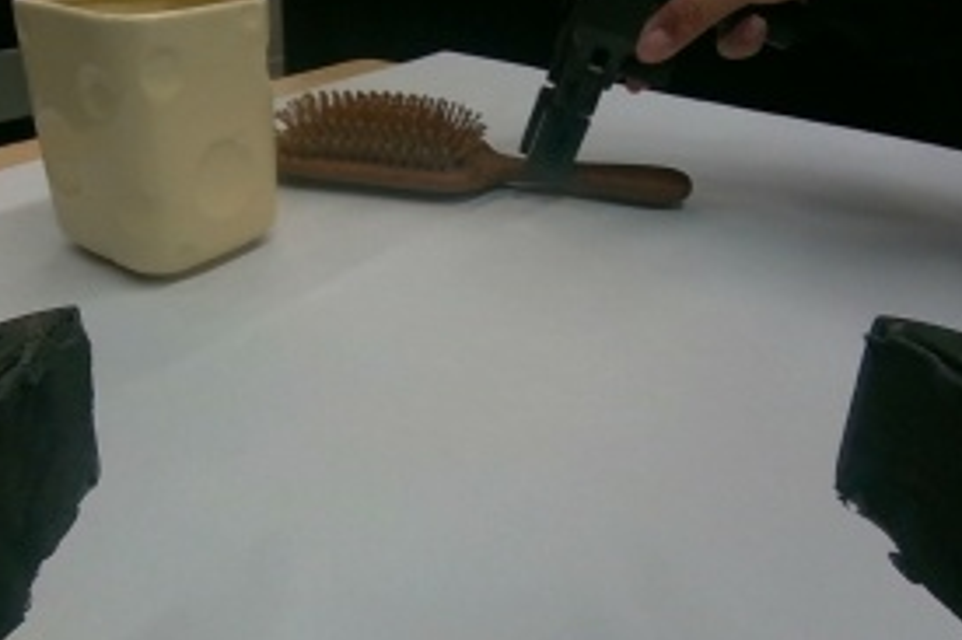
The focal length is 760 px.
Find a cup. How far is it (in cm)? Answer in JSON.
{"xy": [145, 50], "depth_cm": 27.6}
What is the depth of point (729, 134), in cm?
54.2
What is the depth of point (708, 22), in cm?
37.3
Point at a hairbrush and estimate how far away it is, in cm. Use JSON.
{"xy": [372, 141], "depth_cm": 40.3}
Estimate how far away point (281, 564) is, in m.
0.199
